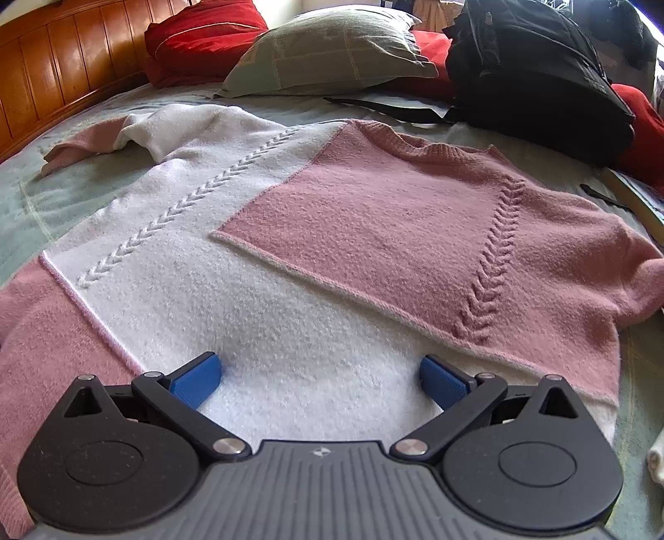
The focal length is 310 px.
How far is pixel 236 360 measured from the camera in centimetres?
13.8

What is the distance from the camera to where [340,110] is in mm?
441

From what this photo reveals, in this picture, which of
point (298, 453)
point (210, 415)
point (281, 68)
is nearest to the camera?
point (298, 453)

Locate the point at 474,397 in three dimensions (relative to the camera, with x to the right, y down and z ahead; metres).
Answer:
(0.041, 0.031, 0.072)

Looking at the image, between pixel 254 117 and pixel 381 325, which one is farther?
pixel 254 117

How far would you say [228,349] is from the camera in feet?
0.465

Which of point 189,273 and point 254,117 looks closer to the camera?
point 189,273

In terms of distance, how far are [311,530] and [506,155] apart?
17.75 inches

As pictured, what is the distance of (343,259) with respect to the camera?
0.599 feet

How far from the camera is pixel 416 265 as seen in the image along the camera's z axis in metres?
0.177

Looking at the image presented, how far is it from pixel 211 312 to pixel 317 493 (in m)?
0.130

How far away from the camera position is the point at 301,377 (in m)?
0.133

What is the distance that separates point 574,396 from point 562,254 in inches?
6.21

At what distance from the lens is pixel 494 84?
321 millimetres

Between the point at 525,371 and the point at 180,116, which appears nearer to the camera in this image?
the point at 525,371

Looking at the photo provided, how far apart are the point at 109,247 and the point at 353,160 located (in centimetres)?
22.7

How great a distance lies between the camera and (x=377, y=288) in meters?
0.167

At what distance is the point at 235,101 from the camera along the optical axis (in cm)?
51.8

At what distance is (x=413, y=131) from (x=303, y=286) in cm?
32.5

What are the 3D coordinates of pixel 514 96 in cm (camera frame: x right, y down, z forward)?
(28.4, -27.4, 32.4)

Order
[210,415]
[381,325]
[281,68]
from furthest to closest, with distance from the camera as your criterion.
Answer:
1. [281,68]
2. [381,325]
3. [210,415]

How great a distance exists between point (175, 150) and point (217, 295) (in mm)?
234

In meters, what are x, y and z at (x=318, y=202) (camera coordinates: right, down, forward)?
(-0.002, -0.059, 0.222)
